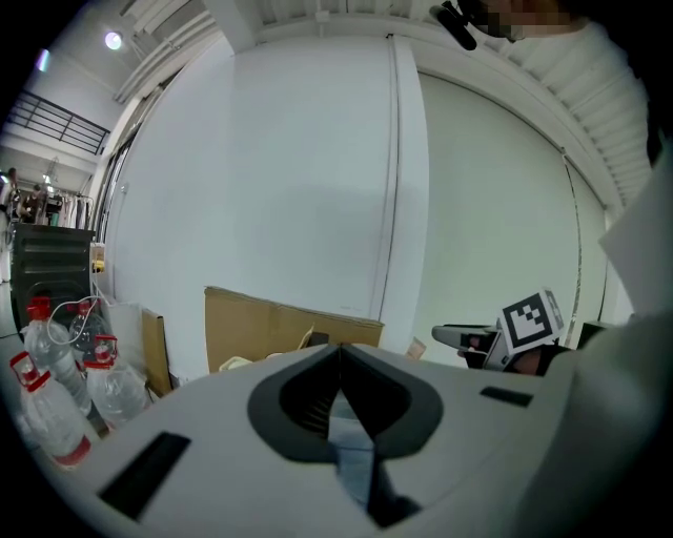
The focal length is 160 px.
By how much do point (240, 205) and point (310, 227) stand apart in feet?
0.911

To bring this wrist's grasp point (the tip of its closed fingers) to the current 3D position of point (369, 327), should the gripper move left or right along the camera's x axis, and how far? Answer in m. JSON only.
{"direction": "right", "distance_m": 0.080}

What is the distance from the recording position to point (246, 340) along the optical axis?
17.59 inches

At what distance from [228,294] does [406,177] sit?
67.9 cm

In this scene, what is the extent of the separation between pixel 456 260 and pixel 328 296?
0.583m

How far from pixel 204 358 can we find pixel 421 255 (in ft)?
2.894

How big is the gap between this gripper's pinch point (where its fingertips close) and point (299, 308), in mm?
361

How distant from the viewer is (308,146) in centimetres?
46.4

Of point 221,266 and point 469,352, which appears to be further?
point 221,266

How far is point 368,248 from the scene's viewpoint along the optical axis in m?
0.454

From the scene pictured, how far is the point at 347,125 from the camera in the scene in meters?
0.454

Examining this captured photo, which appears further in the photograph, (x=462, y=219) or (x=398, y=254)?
(x=462, y=219)

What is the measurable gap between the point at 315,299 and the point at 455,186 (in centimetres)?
80.0

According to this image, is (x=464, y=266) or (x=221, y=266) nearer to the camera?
(x=221, y=266)

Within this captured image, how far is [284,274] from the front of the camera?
0.472 m

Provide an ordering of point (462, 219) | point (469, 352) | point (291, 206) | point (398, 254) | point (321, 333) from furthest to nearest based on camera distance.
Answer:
point (462, 219) > point (291, 206) > point (398, 254) > point (321, 333) > point (469, 352)

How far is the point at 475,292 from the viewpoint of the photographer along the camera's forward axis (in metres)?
0.593

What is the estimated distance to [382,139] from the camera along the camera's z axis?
449 mm

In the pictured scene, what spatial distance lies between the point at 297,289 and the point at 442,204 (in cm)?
69.7

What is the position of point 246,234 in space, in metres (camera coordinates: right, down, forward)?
(-0.304, -0.115, 0.482)

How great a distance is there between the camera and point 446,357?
58.6cm

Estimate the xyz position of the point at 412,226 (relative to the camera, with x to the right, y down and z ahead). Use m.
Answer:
(0.214, -0.121, 0.418)

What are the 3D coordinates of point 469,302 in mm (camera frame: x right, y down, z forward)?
(606, 153, 595)

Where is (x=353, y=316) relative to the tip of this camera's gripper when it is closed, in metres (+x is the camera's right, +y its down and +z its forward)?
(0.039, 0.084, 0.331)

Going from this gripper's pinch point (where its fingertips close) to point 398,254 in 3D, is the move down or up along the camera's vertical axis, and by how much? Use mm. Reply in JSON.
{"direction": "up", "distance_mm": 93}

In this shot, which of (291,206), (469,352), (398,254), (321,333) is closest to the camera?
(469,352)

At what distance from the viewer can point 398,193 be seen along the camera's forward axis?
1.401 ft
